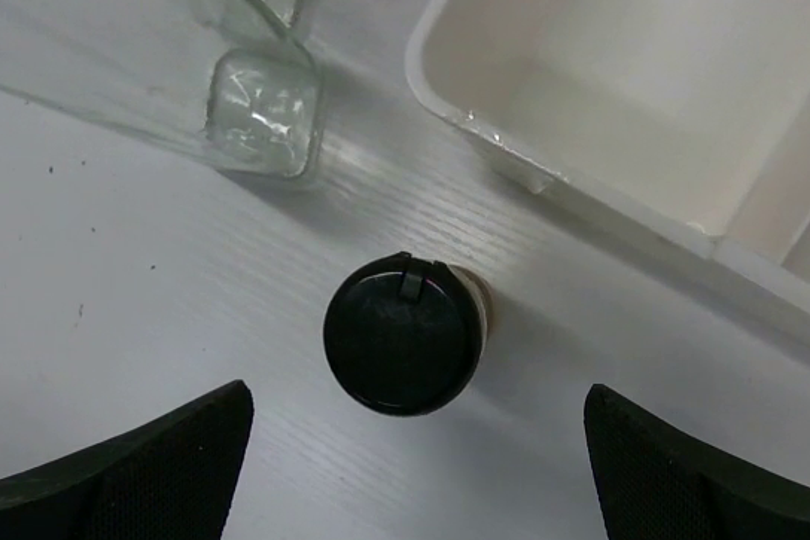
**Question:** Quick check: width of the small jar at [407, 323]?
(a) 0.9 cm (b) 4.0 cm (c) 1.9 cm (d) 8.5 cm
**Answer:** (b)

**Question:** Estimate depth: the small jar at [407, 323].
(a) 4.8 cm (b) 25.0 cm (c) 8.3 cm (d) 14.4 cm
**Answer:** (d)

